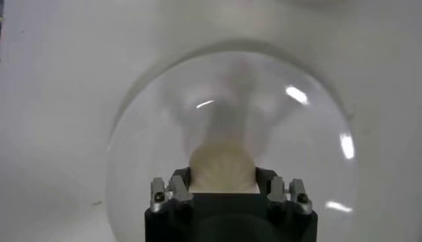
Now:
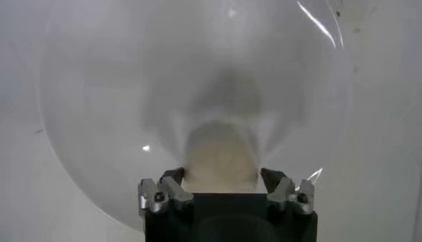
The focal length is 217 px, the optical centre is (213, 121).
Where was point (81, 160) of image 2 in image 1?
[128, 228]
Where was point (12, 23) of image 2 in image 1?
[86, 118]
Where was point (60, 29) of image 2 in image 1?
[124, 130]
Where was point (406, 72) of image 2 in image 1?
[407, 167]
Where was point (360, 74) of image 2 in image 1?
[366, 168]
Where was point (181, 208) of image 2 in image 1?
on the gripper
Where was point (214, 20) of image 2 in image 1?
[246, 123]
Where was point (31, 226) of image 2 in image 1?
out of view
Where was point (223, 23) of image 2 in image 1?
[253, 125]
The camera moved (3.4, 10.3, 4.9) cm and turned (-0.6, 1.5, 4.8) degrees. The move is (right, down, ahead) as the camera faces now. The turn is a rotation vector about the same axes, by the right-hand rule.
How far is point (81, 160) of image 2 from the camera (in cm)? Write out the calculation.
Match in image 1: (128, 228)
Lens distortion: small
With the camera's turn undone = (128, 228) rotated by (0.6, -1.5, -4.8) degrees = (131, 233)
Disparity in y = 233 - 160 = 73 px
Pixels from centre = 233 - 121 = 112 px
Depth = (focal length * move down - pixels from centre * move ahead) / disparity = (217 * 10.3 - 112 * 4.9) / 73 = (2235.1 - 548.8) / 73 = 1686.3 / 73 = 23.1 cm
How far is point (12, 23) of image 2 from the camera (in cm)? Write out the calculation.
Match in image 1: (86, 118)
Lens distortion: small
With the camera's turn undone = (86, 118) rotated by (0.6, -1.5, -4.8) degrees = (78, 127)
Disparity in y = 127 - 23 = 104 px
Pixels from centre = 127 - 121 = 6 px
Depth = (focal length * move down - pixels from centre * move ahead) / disparity = (217 * 10.3 - 6 * 4.9) / 104 = (2235.1 - 29.4) / 104 = 2205.7 / 104 = 21.2 cm
